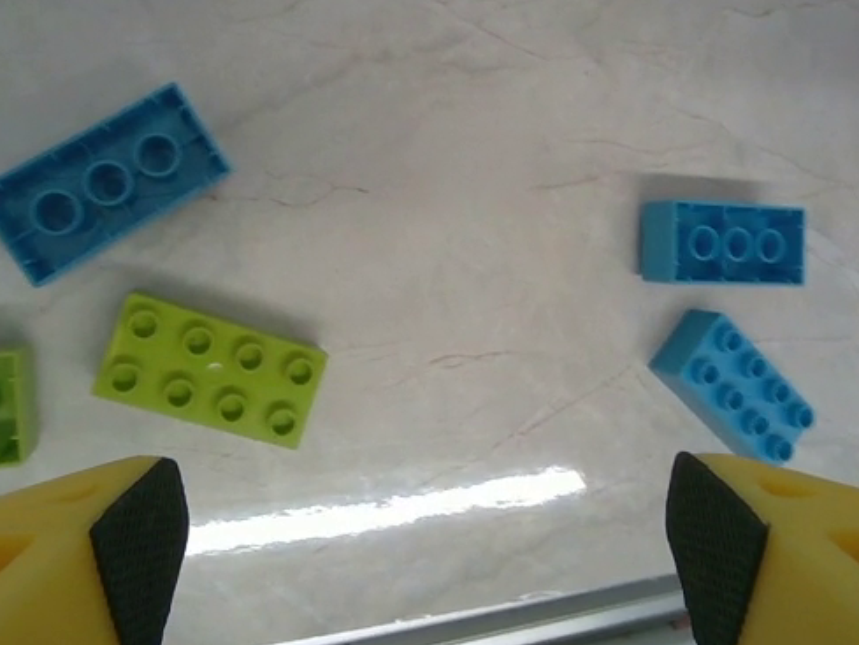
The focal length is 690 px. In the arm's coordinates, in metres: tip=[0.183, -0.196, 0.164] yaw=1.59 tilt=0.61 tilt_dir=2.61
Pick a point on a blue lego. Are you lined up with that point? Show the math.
Blue lego: at (57, 210)
Spot straight below the gripper: (279, 366)
Error right in the image: about -0.063 m
Error up in the image: about 0.047 m
Image right, in the arm's axes = (cos(yaw), sin(yaw)) = (cos(1.59), sin(1.59)) = (-0.019, 1.000)
Image up, in the arm's axes = (-sin(yaw), cos(yaw)) = (-1.000, -0.019)
Move = error right * image right + error up * image up = -0.063 * (-0.019, 1.000) + 0.047 * (-1.000, -0.019) = (-0.046, -0.064) m
New position = tip + move = (0.183, -0.196) + (-0.046, -0.064) = (0.137, -0.260) m
Distance to move = sqrt((-0.046)^2 + (-0.064)^2) = 0.079 m
Lined up (within 0.02 m)? 0.079 >= 0.02, so no
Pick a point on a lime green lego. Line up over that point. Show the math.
Lime green lego: at (187, 364)
Spot straight below the gripper: (279, 366)
Error right in the image: about -0.027 m
Error up in the image: about 0.002 m
Image right, in the arm's axes = (cos(yaw), sin(yaw)) = (cos(1.59), sin(1.59)) = (-0.019, 1.000)
Image up, in the arm's axes = (-sin(yaw), cos(yaw)) = (-1.000, -0.019)
Move = error right * image right + error up * image up = -0.027 * (-0.019, 1.000) + 0.002 * (-1.000, -0.019) = (-0.001, -0.027) m
New position = tip + move = (0.183, -0.196) + (-0.001, -0.027) = (0.182, -0.223) m
Distance to move = sqrt((-0.001)^2 + (-0.027)^2) = 0.027 m
Lined up before the move (within 0.02 m)? 0.027 >= 0.02, so no
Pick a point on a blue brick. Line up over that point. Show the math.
Blue brick: at (694, 241)
Spot straight below the gripper: (279, 366)
Error right in the image: about 0.159 m
Error up in the image: about 0.040 m
Image right, in the arm's axes = (cos(yaw), sin(yaw)) = (cos(1.59), sin(1.59)) = (-0.019, 1.000)
Image up, in the arm's axes = (-sin(yaw), cos(yaw)) = (-1.000, -0.019)
Move = error right * image right + error up * image up = 0.159 * (-0.019, 1.000) + 0.040 * (-1.000, -0.019) = (-0.043, 0.158) m
New position = tip + move = (0.183, -0.196) + (-0.043, 0.158) = (0.140, -0.038) m
Distance to move = sqrt((-0.043)^2 + 0.158^2) = 0.164 m
Lined up before the move (within 0.02 m)? 0.164 >= 0.02, so no
